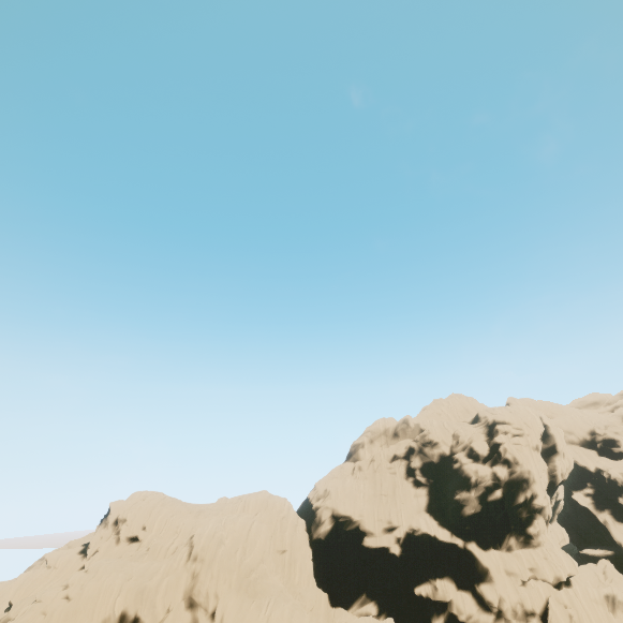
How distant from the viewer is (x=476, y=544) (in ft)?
150

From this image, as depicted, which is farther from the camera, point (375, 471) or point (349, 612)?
point (375, 471)

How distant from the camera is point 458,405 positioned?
251ft

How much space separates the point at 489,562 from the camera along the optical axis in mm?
43649

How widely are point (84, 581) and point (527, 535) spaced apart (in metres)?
52.3

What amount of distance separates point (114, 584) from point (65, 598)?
456 centimetres

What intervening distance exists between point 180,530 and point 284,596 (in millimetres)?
16051

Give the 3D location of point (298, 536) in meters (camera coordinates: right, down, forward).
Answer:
(-1.85, 33.81, 51.90)

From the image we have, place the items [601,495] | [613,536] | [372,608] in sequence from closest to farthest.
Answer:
1. [372,608]
2. [613,536]
3. [601,495]

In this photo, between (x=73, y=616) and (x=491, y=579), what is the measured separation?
45694 mm

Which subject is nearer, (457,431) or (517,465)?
(517,465)

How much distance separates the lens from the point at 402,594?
154ft

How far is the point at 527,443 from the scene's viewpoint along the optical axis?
165 ft

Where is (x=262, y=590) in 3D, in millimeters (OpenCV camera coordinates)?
(-5540, 31839, 39738)

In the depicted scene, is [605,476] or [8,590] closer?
[8,590]

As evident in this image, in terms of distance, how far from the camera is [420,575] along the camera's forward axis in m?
46.8

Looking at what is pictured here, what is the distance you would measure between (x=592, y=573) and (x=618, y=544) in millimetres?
6559

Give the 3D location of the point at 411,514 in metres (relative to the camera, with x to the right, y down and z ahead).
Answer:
(15.26, 31.19, 52.85)

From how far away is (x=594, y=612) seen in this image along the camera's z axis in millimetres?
38139

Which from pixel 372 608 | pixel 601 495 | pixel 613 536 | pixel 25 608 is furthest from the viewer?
pixel 601 495

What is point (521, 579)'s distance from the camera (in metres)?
41.6

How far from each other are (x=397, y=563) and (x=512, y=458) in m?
21.9

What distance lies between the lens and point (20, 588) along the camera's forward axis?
4274cm
